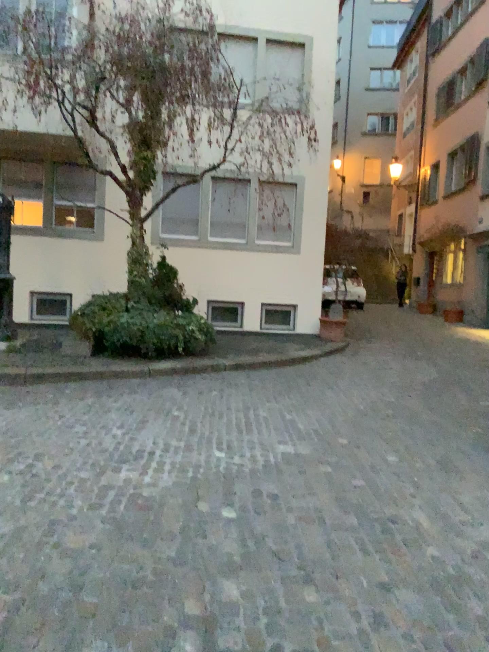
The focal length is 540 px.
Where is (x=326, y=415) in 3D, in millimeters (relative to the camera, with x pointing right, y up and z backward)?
(742, -866, -4855)

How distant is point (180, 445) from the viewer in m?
3.96

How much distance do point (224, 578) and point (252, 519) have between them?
584mm

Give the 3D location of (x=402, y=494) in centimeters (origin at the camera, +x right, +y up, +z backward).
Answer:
(99, -109, -336)

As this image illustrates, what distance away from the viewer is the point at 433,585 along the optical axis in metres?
2.36

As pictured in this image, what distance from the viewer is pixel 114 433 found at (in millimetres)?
4117

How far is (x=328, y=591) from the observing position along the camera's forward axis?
89.0 inches

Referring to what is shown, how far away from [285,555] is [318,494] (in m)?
0.80

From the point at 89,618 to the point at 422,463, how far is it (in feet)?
8.90

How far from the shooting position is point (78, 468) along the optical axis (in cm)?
344

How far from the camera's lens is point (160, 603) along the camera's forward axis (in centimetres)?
209

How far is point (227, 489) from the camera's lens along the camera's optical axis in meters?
3.27

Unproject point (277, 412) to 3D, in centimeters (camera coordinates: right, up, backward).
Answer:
(31, -85, -488)

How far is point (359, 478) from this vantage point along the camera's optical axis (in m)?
3.58

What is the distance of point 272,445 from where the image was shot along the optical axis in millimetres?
4070

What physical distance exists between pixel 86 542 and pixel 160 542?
341mm
